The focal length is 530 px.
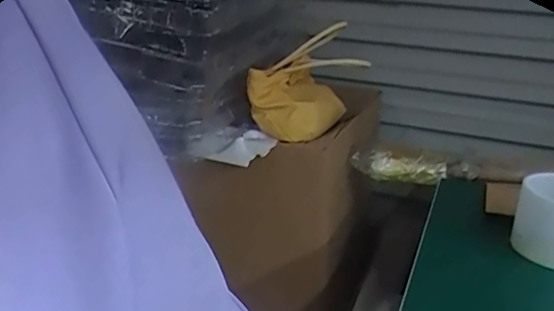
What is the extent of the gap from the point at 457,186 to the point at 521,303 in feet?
0.578

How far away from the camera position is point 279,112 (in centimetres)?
73.6

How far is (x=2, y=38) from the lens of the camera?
17.7 centimetres

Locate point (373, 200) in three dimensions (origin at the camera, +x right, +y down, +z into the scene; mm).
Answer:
(200, 93, 1104)

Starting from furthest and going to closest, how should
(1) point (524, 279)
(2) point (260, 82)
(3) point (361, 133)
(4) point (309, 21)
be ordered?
(4) point (309, 21) > (3) point (361, 133) > (2) point (260, 82) > (1) point (524, 279)

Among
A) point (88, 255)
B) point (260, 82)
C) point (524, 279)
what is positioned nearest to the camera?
point (88, 255)

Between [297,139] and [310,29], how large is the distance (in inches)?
10.29

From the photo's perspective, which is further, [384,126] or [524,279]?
[384,126]

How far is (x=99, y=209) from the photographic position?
18.1 centimetres

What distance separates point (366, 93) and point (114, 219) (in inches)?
30.45

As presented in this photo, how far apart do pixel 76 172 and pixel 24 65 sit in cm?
4.0

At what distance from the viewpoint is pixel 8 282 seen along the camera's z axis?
0.516 feet

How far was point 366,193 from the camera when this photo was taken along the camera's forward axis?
1.121m

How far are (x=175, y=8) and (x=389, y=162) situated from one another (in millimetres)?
368

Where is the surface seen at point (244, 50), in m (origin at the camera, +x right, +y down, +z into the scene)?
(-0.044, -0.143, 0.729)

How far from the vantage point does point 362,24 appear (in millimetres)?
1015

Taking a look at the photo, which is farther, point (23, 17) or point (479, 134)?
point (479, 134)

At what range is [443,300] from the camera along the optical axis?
0.692 m

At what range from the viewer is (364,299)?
84.7cm

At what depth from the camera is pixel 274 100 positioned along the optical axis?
74.8cm

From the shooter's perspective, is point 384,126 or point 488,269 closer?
point 488,269

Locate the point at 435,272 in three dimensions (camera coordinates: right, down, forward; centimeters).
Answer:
(20.4, 15.0, 68.5)

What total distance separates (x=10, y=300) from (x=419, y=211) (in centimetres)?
92.5
